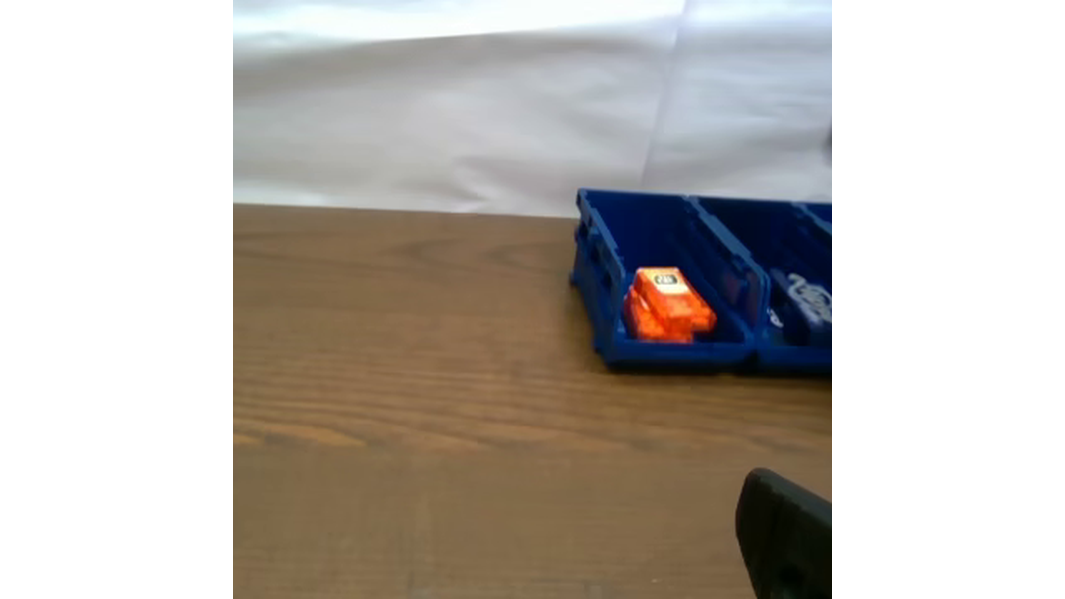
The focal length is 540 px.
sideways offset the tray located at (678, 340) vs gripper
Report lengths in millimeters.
Right: 133 millimetres

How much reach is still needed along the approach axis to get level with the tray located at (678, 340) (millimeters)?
267 millimetres

